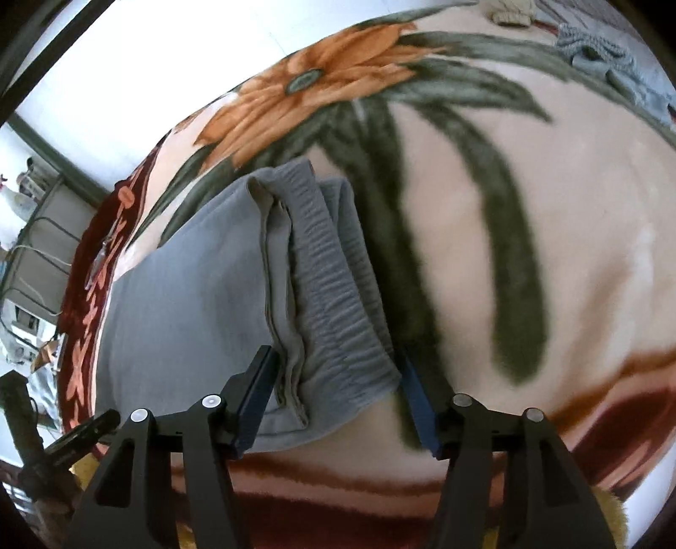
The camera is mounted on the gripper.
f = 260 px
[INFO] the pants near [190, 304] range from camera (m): 0.15
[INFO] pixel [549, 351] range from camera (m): 0.09
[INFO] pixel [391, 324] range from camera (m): 0.12
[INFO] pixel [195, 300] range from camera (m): 0.15
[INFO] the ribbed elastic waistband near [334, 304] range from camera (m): 0.11
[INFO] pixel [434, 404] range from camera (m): 0.07
